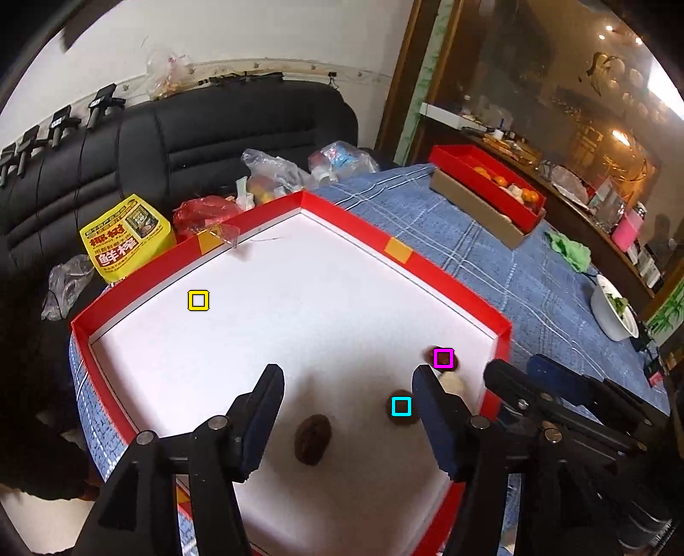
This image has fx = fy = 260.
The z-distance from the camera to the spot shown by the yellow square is eighteen centimetres.
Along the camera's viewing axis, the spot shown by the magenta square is nineteen centimetres out.
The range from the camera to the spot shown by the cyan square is sixteen centimetres.
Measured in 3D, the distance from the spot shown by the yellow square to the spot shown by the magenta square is nineteen centimetres.
